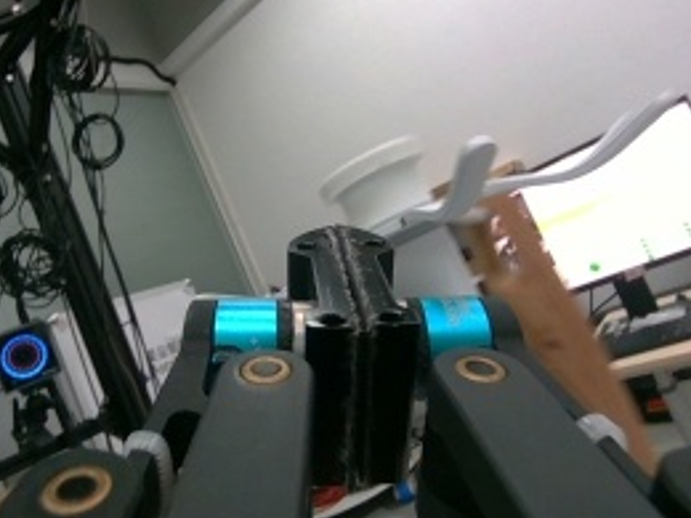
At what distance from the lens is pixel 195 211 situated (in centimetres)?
358.7

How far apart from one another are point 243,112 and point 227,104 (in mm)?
145

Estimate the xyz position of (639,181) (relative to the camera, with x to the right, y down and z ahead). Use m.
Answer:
(0.723, -0.192, 1.529)

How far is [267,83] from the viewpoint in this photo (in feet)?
11.482

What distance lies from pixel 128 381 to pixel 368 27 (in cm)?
239.4

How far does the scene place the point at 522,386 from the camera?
72 millimetres

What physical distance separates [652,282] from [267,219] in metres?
2.296

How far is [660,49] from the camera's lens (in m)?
2.471

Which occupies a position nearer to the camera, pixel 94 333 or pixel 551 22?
pixel 94 333

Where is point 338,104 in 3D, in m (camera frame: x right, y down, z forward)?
(-0.046, -0.868, 3.271)

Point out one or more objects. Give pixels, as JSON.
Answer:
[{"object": "pale wooden utensil", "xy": [543, 304]}]

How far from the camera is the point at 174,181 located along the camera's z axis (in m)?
3.552

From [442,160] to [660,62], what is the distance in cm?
98.8

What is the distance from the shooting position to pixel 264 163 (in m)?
3.581

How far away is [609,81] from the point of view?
8.459ft

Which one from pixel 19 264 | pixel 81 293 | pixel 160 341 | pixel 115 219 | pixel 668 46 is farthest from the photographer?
pixel 115 219

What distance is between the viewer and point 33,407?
47.79 inches

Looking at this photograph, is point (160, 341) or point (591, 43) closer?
point (160, 341)
